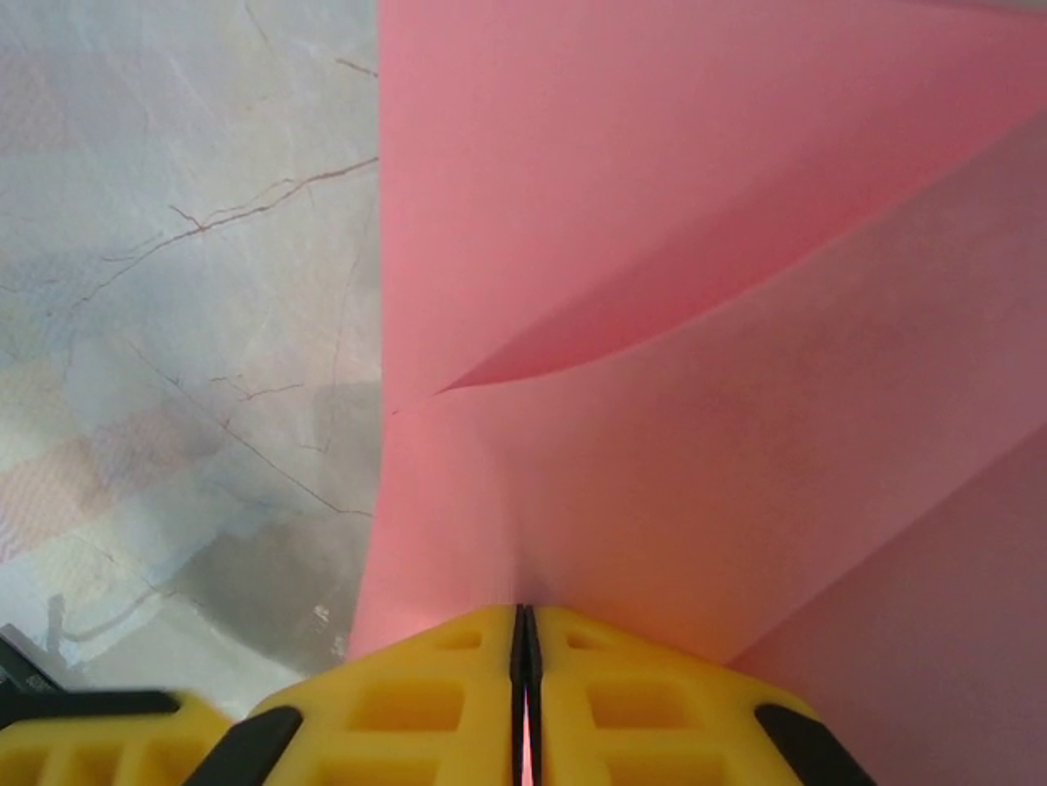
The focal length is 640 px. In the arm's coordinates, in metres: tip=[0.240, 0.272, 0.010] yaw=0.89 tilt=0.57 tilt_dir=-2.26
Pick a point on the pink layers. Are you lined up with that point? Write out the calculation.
Pink layers: at (687, 328)
Where the gripper would land: (532, 630)
Gap right in the image ≈ 0.018 m
Gap up in the image ≈ 0.051 m
Image right, in the arm's axes = (cos(yaw), sin(yaw)) = (cos(0.89), sin(0.89)) = (0.629, 0.777)
Image up, in the arm's axes = (-sin(yaw), cos(yaw)) = (-0.777, 0.629)
Move = gap right × image right + gap up × image up = 0.018 × (0.629, 0.777) + 0.051 × (-0.777, 0.629) = (-0.028, 0.046) m
Target = tip + move = (0.240, 0.272) + (-0.028, 0.046) = (0.212, 0.318) m
Distance to move = √((-0.028)² + 0.046²) = 0.054 m
Lined up (within 0.02 m)? 0.054 ≥ 0.02, so no
